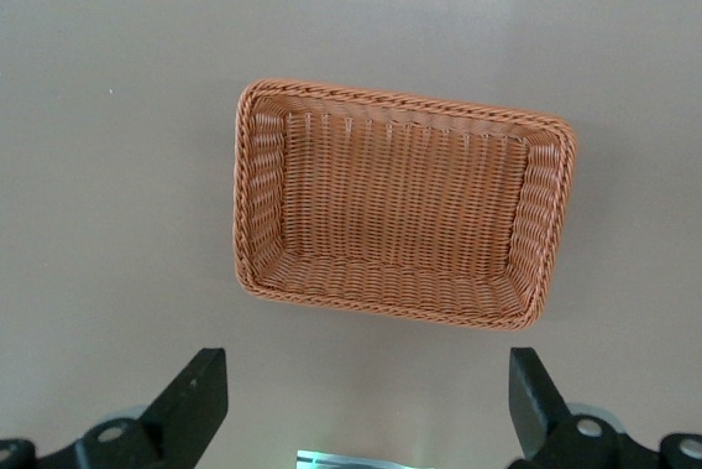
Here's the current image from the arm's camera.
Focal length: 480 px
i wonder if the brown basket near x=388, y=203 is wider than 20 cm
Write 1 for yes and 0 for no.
1
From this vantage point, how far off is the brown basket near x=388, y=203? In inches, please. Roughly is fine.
22 in
